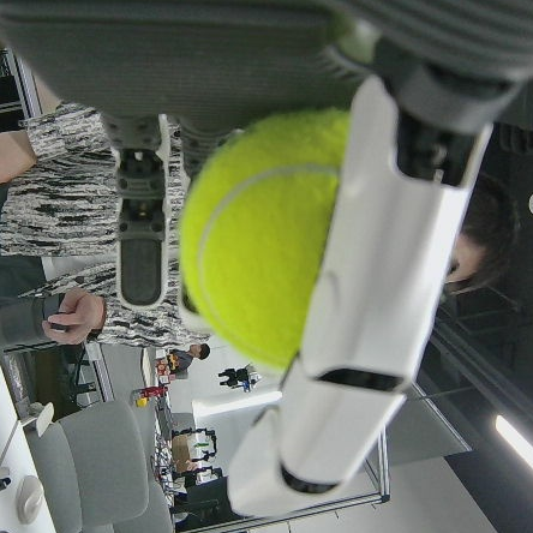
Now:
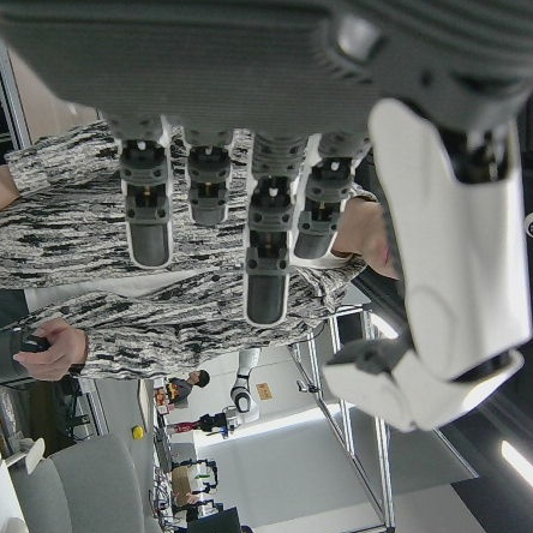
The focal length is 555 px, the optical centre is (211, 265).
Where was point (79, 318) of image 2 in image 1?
[93, 288]
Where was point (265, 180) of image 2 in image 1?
moved
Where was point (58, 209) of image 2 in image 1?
[74, 181]
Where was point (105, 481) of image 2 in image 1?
[111, 446]
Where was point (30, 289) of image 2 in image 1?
[47, 258]
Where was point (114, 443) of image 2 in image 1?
[121, 409]
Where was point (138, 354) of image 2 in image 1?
[153, 323]
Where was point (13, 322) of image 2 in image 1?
[31, 289]
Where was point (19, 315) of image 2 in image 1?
[37, 282]
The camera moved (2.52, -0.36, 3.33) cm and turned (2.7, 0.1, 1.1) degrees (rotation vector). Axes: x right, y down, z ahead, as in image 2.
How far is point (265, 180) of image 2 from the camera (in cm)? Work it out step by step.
Match in image 1: it moved, so can't triangulate
Estimated depth ≈ 18.8 cm
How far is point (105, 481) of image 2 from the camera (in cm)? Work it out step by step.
Match in image 1: (111, 446)
Lens distortion: small
Without the rotation = (111, 446) rotated by (-2.7, -0.1, -1.1) degrees = (112, 477)
Parallax in x = 112 − 105 = 7 px, too small to triangulate
Estimated depth ≈ 222.6 cm
